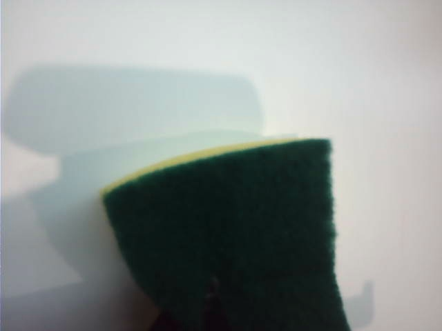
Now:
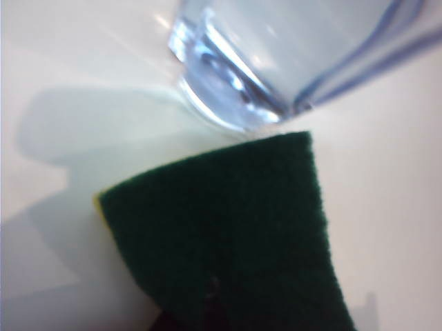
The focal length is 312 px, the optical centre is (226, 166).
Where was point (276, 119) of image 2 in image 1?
out of view
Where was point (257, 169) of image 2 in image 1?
moved
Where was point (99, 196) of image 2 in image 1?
moved
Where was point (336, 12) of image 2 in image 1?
out of view
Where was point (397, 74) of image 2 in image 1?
out of view
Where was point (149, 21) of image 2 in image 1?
out of view
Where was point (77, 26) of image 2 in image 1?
out of view
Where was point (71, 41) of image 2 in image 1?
out of view
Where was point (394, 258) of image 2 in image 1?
out of view
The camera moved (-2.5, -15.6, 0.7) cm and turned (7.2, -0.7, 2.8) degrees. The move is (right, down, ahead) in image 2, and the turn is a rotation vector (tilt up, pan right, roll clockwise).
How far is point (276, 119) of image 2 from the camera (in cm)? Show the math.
Same point in image 1: out of view, so can't triangulate
Depth: about 13.7 cm
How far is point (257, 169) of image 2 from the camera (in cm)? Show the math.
Same point in image 1: it moved, so can't triangulate
Depth: about 9.6 cm
